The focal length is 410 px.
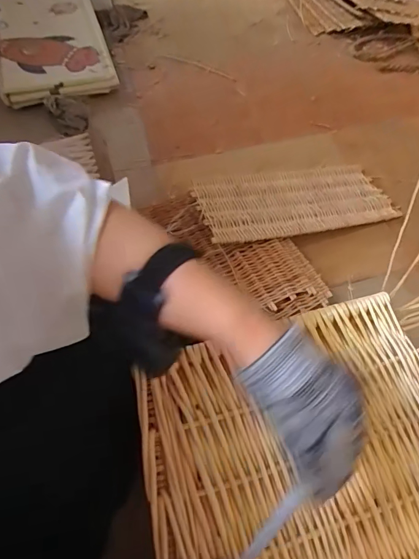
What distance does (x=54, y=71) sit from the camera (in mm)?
1380

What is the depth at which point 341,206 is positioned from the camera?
1.097 m

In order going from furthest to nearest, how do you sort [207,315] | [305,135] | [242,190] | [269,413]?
[305,135] > [242,190] > [269,413] > [207,315]

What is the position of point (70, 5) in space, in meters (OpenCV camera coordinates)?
(-0.524, -1.043, 1.626)

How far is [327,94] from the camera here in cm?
143.3

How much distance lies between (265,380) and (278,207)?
84.8 centimetres

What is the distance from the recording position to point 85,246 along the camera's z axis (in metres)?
0.321

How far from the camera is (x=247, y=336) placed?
30.1 centimetres

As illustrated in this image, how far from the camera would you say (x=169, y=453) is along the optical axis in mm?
421

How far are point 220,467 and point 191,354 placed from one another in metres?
0.120

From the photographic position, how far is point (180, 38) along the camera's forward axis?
159.7 cm

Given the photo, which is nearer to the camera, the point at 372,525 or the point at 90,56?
the point at 372,525

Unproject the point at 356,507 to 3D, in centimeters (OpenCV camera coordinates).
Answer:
(14.7, 22.8, 39.7)

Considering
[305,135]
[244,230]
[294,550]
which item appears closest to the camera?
[294,550]

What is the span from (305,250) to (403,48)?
3.611 ft

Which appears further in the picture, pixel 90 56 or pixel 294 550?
pixel 90 56

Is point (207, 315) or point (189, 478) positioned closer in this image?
point (207, 315)

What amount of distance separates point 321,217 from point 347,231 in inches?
3.19

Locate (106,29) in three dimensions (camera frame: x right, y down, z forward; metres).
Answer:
(-0.398, -0.977, 1.660)

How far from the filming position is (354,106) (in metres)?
1.386

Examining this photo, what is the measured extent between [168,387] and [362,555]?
24.9 cm

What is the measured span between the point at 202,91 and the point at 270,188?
0.587 meters

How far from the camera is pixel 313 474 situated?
0.283 metres
